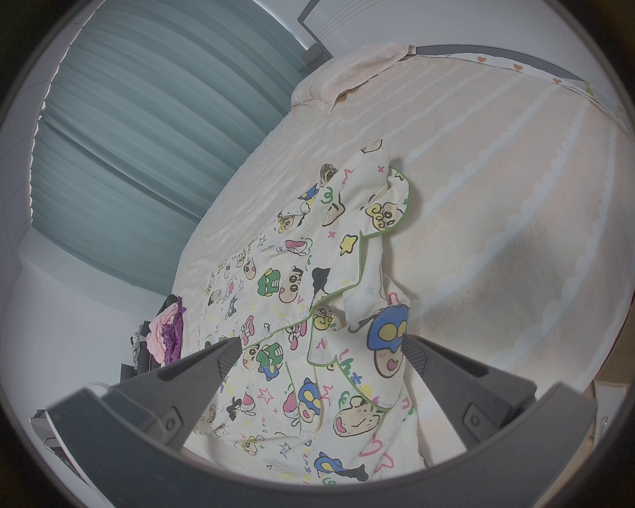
Question: Along the viewing direction, how far away is the surface at (x=329, y=385)? [millimeters] Answer in JSON.
Answer: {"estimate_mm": 150}

Question: So is the surface at (x=424, y=195) further from the camera than 79 mm, would you say? Answer in JSON.
Answer: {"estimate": true}

Question: From this vantage point, how far off is the surface at (x=210, y=130)? [millimeters] Answer in JSON.
Answer: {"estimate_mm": 1017}

Question: the depth at the surface at (x=393, y=173)? [millimeters] Answer in JSON.
Answer: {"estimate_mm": 178}

Question: depth of the surface at (x=251, y=289)
[millimeters] Answer in JSON.
Answer: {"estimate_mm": 286}

Question: From this vantage point, how far off is the surface at (x=437, y=141)? [millimeters] Answer in JSON.
Answer: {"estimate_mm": 180}

Question: i need the depth for the surface at (x=356, y=326)
[millimeters] Answer in JSON.
Answer: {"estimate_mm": 112}

